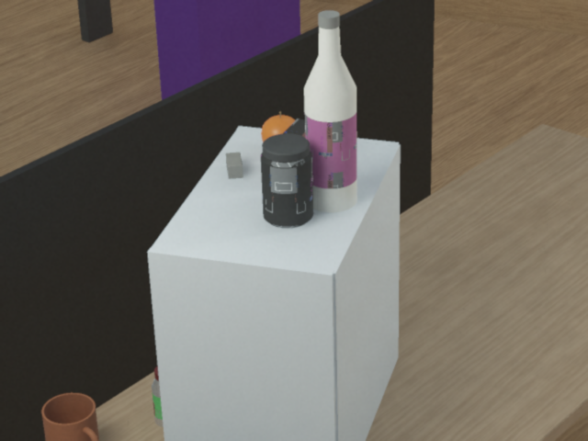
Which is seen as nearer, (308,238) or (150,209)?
(308,238)

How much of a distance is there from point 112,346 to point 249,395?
83.4 cm

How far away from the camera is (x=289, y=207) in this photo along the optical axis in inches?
84.52

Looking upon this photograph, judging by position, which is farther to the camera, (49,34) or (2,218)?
(49,34)

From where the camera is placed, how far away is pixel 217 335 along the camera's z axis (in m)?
2.161

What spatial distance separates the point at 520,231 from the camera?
2977 mm

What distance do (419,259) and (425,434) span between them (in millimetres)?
553

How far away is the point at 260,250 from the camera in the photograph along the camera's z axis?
6.950ft

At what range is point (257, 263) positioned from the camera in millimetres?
2087

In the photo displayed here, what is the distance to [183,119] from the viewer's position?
293.1 centimetres

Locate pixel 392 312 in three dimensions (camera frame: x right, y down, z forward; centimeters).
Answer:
(16.8, 15.7, 250.6)

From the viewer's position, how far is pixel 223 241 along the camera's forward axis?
2.144 meters

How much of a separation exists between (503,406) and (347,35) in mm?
1096

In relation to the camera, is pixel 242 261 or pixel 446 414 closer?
pixel 242 261

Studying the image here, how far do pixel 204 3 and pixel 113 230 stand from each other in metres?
1.832

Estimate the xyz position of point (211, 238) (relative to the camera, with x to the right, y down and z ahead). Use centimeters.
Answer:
(-12.0, 2.6, 215.2)

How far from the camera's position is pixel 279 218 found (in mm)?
2158

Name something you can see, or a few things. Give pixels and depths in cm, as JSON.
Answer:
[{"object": "block", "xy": [234, 165], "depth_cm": 230.1}]
